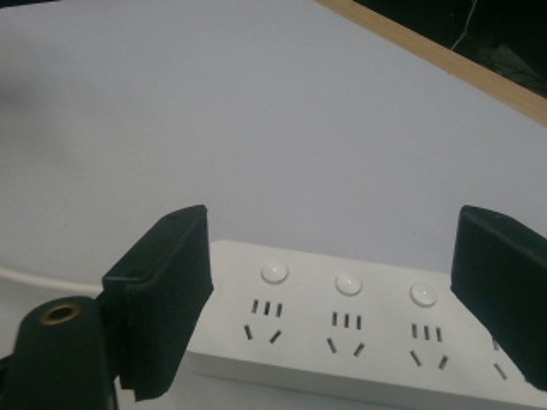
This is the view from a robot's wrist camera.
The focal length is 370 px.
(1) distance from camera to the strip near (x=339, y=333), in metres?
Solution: 0.187 m.
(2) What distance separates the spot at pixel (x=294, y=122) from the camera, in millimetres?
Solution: 358 mm.
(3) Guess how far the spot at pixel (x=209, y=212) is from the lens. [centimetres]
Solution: 27.7 cm.
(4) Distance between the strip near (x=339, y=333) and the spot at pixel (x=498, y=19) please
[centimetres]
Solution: 216.1 cm.
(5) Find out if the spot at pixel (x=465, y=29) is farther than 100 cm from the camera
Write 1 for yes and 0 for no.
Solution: 1
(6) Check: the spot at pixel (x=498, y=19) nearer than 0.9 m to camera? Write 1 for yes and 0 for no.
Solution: 0
